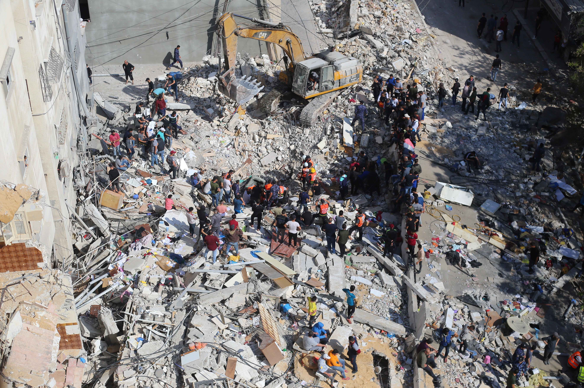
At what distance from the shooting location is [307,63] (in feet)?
73.6

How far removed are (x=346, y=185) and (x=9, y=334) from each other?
12.3 meters

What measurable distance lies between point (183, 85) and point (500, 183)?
1452 centimetres

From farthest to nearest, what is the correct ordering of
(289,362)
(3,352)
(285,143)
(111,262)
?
1. (285,143)
2. (111,262)
3. (289,362)
4. (3,352)

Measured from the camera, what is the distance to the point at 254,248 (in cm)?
1764

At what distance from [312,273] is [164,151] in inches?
328

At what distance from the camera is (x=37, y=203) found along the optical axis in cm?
1206

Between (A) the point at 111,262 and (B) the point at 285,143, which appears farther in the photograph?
(B) the point at 285,143

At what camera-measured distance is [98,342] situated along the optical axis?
49.4 feet

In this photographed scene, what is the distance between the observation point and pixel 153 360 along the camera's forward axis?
13.8 m

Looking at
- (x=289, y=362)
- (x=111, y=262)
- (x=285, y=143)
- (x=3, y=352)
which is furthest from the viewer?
(x=285, y=143)

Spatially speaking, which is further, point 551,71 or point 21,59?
point 551,71

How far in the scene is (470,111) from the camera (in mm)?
23562

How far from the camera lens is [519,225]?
18953mm

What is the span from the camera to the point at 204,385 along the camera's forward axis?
13.3 metres

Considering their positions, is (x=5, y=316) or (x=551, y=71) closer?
(x=5, y=316)

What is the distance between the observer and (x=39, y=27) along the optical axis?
16.6 meters

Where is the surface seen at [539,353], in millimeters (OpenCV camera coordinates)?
(6926, 4450, 15594)

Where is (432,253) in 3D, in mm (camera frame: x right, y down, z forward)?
(4403, 1872, 17547)

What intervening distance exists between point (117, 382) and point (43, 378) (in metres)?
3.54

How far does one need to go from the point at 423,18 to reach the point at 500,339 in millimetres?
18962

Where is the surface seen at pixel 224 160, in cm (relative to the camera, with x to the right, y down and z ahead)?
(-272, -134, 2256)

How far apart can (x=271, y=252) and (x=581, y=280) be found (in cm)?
979
